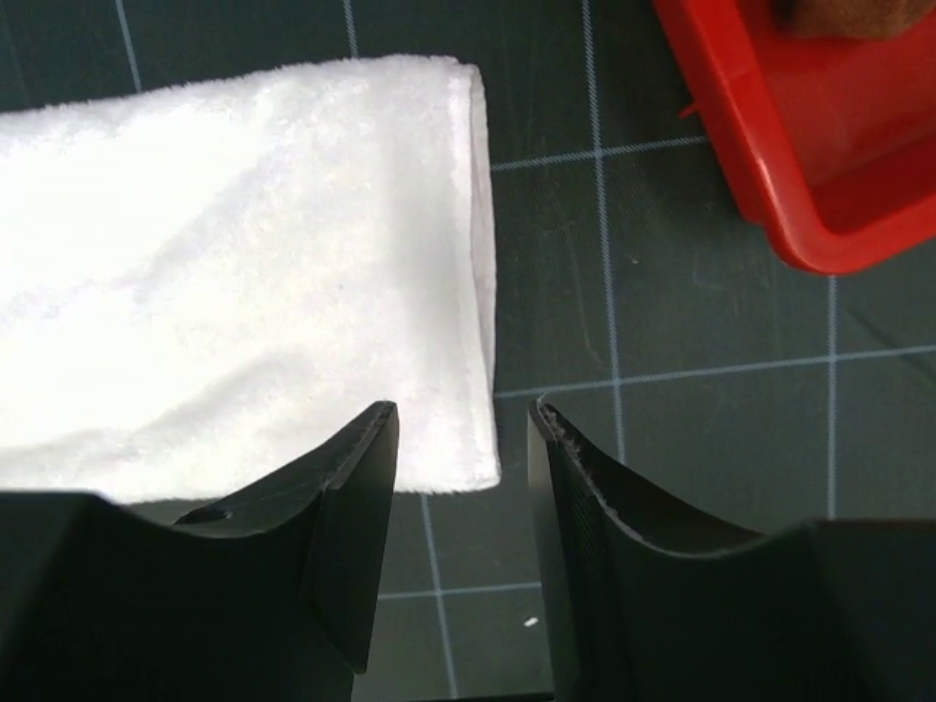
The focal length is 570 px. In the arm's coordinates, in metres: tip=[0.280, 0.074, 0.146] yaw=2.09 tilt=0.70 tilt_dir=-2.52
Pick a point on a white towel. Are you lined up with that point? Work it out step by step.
White towel: at (244, 259)
Where the gripper would land if lowered vertically: (484, 347)
Offset right in the picture ≈ -0.109 m
Offset up in the picture ≈ 0.038 m
Picture right, in the arm's axes = (cos(yaw), sin(yaw)) = (cos(2.09), sin(2.09)) = (-0.496, 0.868)
Picture up, in the arm's axes = (-sin(yaw), cos(yaw)) = (-0.868, -0.496)
Move = offset right * picture right + offset up * picture up = -0.109 * (-0.496, 0.868) + 0.038 * (-0.868, -0.496) = (0.021, -0.113) m
Target = tip + move = (0.280, 0.074) + (0.021, -0.113) = (0.301, -0.039) m
Distance to move = sqrt(0.021^2 + (-0.113)^2) = 0.115 m
Lined up (within 0.02 m)? 0.115 >= 0.02, so no
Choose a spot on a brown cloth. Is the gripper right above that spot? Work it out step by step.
Brown cloth: at (816, 25)
Where the gripper would land if lowered vertically: (484, 347)
Offset right in the picture ≈ 0.125 m
Offset up in the picture ≈ 0.129 m
Picture right, in the arm's axes = (cos(yaw), sin(yaw)) = (cos(2.09), sin(2.09)) = (-0.496, 0.868)
Picture up, in the arm's axes = (-sin(yaw), cos(yaw)) = (-0.868, -0.496)
Move = offset right * picture right + offset up * picture up = 0.125 * (-0.496, 0.868) + 0.129 * (-0.868, -0.496) = (-0.174, 0.045) m
Target = tip + move = (0.280, 0.074) + (-0.174, 0.045) = (0.106, 0.119) m
Distance to move = sqrt((-0.174)^2 + 0.045^2) = 0.180 m
Lined up (within 0.02 m)? 0.180 >= 0.02, so no
